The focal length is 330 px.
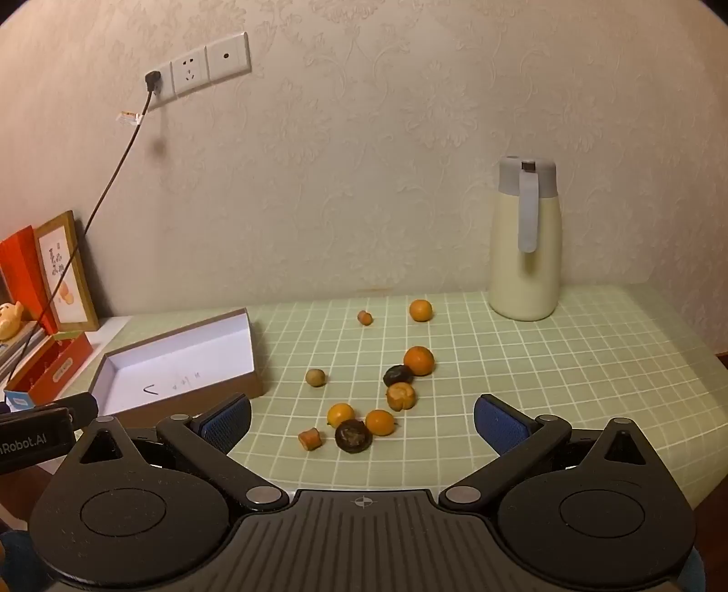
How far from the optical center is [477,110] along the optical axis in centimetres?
49.8

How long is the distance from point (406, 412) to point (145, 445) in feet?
1.215

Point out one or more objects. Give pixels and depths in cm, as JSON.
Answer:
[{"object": "cream thermos jug", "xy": [526, 242], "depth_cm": 43.4}]

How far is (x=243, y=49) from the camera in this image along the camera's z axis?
458 millimetres

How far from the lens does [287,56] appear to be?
47.2cm

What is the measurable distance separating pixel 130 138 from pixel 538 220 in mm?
820

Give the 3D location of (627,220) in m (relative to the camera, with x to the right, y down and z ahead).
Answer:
(0.558, -0.199, 0.547)

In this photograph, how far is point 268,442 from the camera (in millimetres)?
393

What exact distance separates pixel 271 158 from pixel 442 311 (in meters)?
0.430

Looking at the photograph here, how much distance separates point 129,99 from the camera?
19.78 inches

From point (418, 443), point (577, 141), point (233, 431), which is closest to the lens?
point (233, 431)

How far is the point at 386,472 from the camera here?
1.119 feet

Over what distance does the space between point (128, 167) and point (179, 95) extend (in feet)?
0.706

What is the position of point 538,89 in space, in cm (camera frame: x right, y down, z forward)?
(31.2, -40.3, 45.5)

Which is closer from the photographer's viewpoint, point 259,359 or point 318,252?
point 259,359

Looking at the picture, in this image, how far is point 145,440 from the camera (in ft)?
0.243

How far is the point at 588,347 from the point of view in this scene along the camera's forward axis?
0.459 m
